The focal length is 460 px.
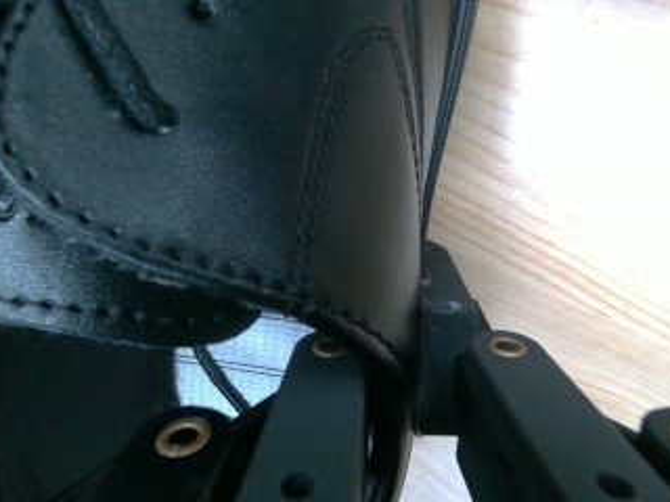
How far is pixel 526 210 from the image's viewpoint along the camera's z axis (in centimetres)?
16.2

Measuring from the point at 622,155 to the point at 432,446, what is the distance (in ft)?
0.43

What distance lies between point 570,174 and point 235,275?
5.54 inches

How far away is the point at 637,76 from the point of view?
5.66 inches

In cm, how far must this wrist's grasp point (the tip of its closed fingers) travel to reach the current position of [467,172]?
7.9

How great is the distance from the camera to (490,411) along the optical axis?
0.06 meters

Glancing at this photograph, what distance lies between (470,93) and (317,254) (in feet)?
0.44

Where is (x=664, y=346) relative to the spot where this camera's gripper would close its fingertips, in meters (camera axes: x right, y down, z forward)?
(0.095, 0.025, 0.032)

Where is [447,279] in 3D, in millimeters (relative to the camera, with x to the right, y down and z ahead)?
(23, 6, 93)

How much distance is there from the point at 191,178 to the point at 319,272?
2.0 cm

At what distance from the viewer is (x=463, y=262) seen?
17.4 centimetres

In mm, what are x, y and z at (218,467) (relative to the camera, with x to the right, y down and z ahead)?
(-14, 25, 54)

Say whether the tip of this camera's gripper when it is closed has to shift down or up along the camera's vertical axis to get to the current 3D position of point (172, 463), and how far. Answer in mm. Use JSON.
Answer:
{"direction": "down", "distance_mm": 19}

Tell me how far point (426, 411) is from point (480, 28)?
0.480 feet

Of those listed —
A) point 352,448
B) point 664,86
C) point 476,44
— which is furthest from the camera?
point 476,44

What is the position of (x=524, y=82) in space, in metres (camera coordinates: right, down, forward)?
(0.068, -0.061, 0.160)

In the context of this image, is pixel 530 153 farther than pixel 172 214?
Yes

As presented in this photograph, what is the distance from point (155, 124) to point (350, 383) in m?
0.04

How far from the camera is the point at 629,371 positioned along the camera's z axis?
149 millimetres

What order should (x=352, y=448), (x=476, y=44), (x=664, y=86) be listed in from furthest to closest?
(x=476, y=44) → (x=664, y=86) → (x=352, y=448)

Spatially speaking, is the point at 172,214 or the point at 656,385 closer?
the point at 172,214

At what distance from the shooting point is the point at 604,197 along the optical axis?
0.15 meters

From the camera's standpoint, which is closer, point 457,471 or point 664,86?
point 664,86

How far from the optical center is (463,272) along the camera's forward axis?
174 millimetres

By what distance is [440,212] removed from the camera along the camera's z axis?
0.18 m

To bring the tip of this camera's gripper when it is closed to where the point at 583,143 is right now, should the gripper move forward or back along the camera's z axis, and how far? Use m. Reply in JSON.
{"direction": "forward", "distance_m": 0.040}

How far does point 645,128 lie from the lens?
0.471 ft
